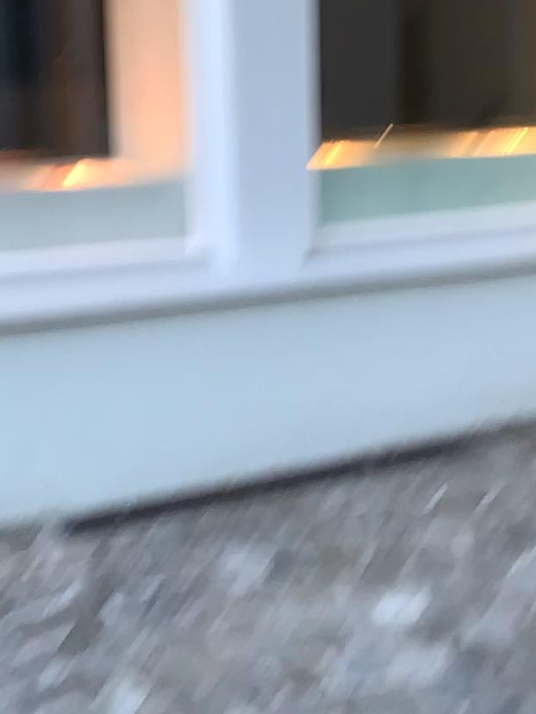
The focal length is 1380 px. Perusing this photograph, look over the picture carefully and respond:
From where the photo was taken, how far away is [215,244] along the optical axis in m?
3.19

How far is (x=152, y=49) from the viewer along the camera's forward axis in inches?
131

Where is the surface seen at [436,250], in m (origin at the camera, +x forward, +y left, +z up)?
(3.45, -0.41, 0.27)

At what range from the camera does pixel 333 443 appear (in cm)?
331

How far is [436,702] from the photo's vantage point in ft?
7.35

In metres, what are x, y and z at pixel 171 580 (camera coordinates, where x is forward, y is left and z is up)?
(2.79, 0.20, -0.45)

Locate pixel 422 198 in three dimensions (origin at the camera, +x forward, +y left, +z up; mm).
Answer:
(3350, -373, 384)

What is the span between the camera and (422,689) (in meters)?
2.27

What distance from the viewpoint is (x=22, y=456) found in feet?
9.94

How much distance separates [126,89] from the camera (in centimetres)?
332

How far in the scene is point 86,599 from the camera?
269cm

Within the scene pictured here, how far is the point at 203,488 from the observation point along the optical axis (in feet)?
10.6
